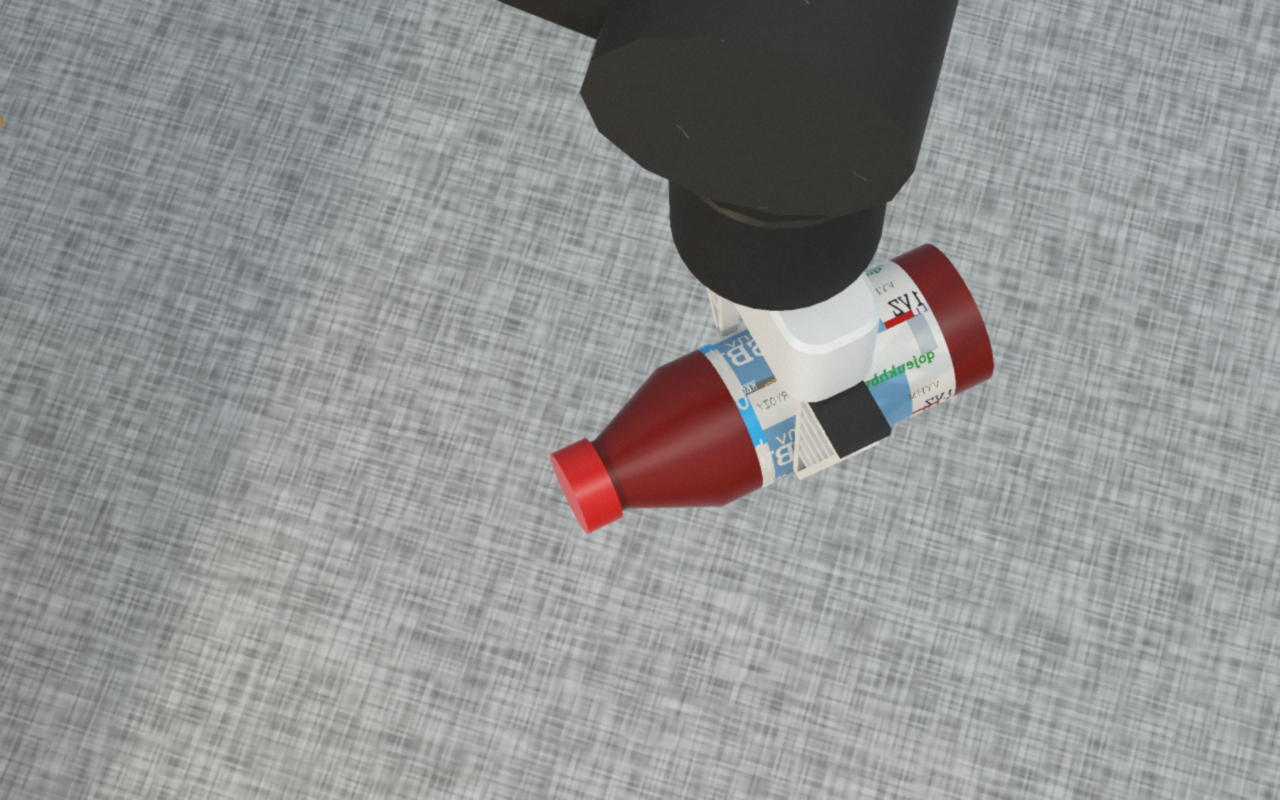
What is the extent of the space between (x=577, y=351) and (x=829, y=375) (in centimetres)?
102.2

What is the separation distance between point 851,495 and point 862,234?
102.6 centimetres

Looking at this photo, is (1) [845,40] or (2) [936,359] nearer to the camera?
(1) [845,40]

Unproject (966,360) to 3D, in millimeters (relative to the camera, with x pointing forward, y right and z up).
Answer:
(802, 110, 13)

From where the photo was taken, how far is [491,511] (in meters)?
1.660

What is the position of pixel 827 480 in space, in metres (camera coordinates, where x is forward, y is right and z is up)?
(1.666, 0.132, -0.057)

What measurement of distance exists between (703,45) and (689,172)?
0.205ft

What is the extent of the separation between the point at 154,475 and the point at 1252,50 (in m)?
0.873

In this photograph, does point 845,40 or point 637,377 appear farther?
point 637,377

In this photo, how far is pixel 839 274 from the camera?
2.163 feet

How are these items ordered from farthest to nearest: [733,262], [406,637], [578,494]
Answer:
[406,637]
[578,494]
[733,262]

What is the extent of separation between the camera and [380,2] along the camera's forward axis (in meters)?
1.810

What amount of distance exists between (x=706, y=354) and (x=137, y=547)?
0.939 meters

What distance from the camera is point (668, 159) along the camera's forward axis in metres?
0.575

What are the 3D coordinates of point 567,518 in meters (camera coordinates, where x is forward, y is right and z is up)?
(1.657, -0.051, -0.083)

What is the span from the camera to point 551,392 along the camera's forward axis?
169.2 centimetres

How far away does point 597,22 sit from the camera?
54.8 centimetres

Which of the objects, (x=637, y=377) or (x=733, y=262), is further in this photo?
(x=637, y=377)

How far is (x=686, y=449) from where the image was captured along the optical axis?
0.785 metres

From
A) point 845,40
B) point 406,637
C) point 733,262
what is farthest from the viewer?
point 406,637

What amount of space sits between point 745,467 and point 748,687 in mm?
841

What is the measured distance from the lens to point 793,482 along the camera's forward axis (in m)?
1.666

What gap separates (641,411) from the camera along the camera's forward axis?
79.3cm
